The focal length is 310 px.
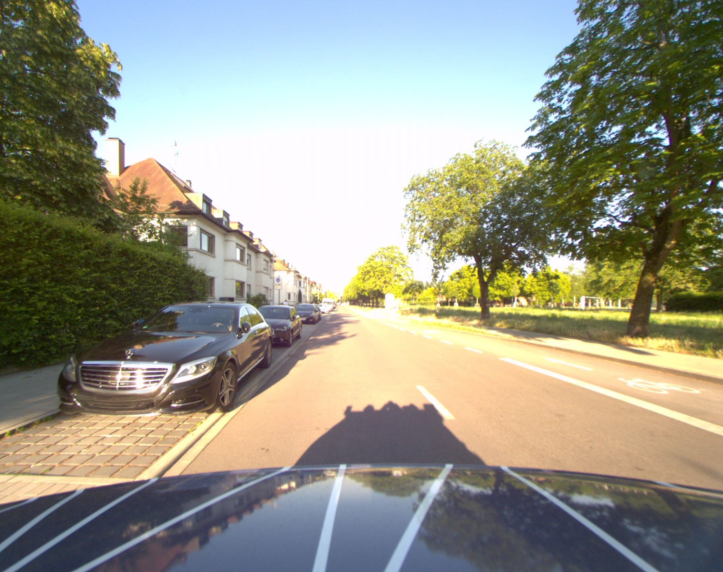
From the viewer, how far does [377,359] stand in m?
8.83

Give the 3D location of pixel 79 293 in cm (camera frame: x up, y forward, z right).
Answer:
(-17, 653, -622)

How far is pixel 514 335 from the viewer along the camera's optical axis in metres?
13.6

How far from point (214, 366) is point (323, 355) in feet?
19.8

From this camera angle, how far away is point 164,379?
3.32m

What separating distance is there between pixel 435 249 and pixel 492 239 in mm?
4614

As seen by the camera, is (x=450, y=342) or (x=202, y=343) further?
(x=450, y=342)

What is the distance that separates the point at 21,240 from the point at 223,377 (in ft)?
15.8

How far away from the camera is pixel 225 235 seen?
79.5 ft

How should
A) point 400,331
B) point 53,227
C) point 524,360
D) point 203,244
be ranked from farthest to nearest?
point 203,244 → point 400,331 → point 524,360 → point 53,227

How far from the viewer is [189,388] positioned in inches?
137

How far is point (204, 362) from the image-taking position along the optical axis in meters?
3.73

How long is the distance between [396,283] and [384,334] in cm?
4193

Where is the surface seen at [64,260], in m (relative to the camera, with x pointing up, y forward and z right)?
(0.52, 6.03, -6.02)

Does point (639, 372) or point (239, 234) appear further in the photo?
point (239, 234)

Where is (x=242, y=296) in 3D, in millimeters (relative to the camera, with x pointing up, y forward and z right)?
(-912, 26841, -10554)

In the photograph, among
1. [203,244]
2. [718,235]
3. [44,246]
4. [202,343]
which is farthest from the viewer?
[203,244]

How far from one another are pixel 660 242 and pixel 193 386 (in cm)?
1297

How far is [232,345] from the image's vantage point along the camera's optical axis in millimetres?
4787

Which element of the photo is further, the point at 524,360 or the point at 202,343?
the point at 524,360

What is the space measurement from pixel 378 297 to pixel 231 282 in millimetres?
57663

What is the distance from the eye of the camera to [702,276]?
31477mm

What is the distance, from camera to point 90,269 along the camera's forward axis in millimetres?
6877
